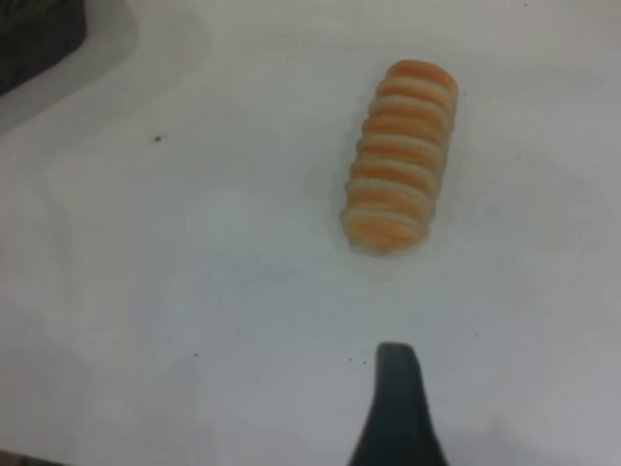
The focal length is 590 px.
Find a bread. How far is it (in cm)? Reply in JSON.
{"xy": [400, 156], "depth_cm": 40.3}
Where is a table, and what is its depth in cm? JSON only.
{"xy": [195, 292], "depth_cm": 42.9}
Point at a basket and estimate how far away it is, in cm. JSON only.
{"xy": [39, 40], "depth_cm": 46.7}
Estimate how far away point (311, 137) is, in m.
0.462
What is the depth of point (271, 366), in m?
0.407
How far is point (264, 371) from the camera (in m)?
0.407
